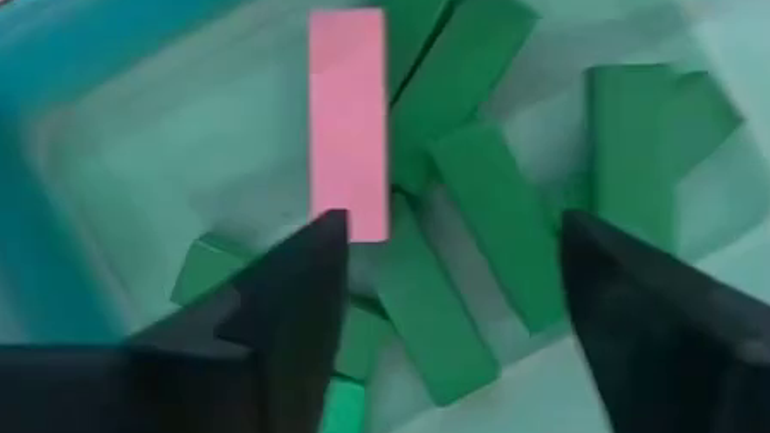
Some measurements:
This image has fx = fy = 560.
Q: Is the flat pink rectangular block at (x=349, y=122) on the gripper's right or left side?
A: left
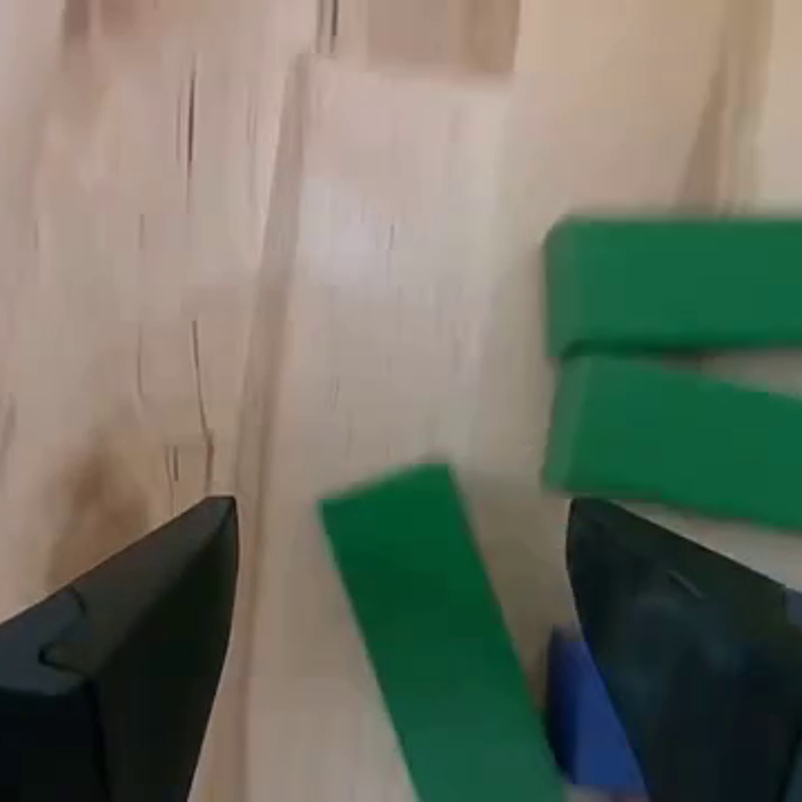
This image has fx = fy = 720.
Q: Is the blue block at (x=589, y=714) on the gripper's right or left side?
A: right
